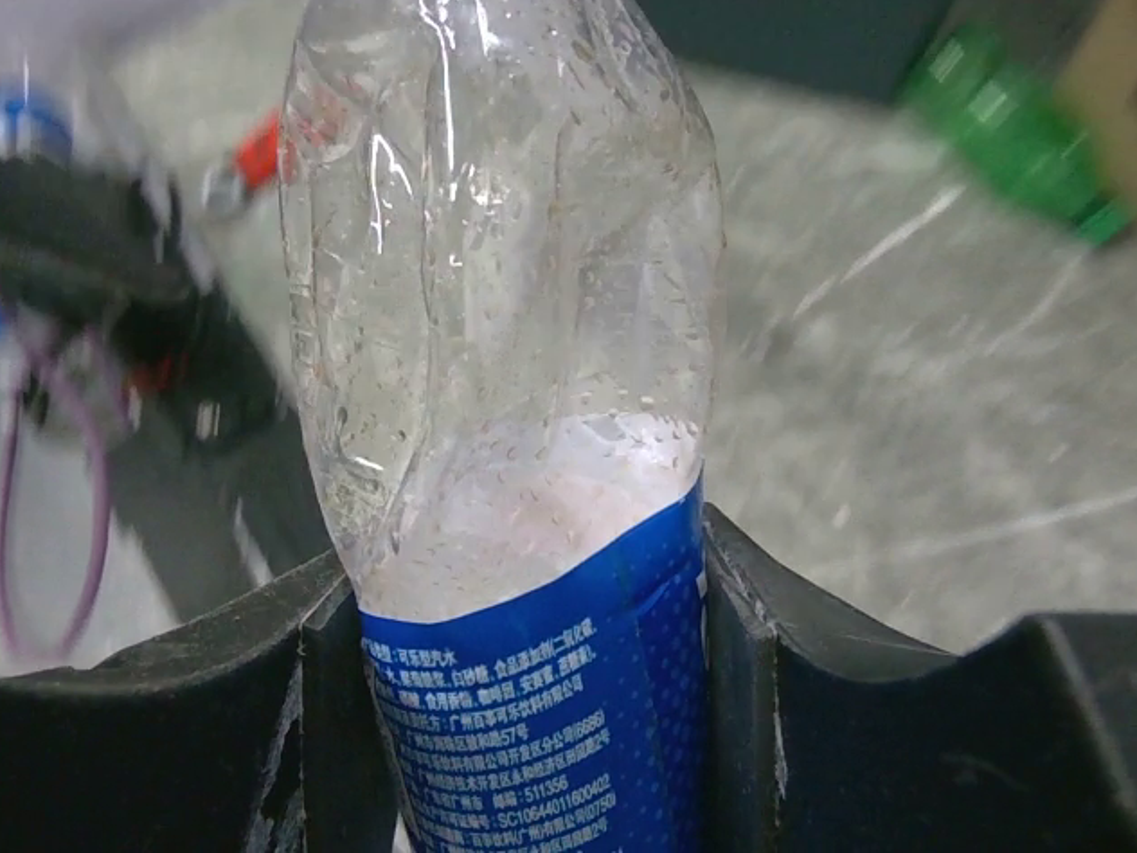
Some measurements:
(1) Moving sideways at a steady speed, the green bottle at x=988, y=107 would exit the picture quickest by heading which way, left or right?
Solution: right
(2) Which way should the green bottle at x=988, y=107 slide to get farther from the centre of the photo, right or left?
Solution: right
